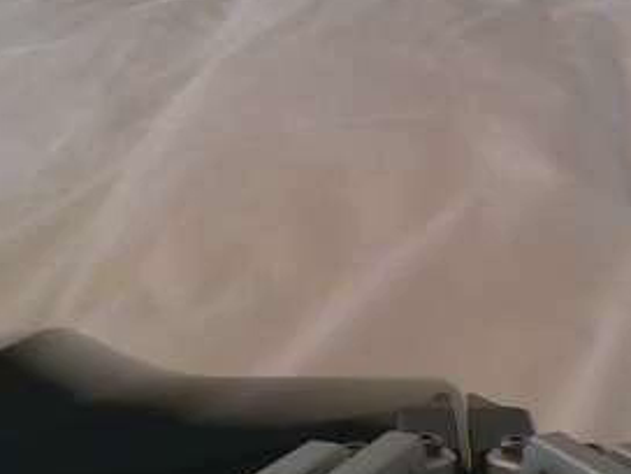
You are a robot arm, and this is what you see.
the surface at (107, 22) depth - 80 centimeters.
the surface at (323, 156) behind the surface at (562, 305) (depth) - 14 centimeters.
depth to the surface at (138, 259) - 43 centimeters.
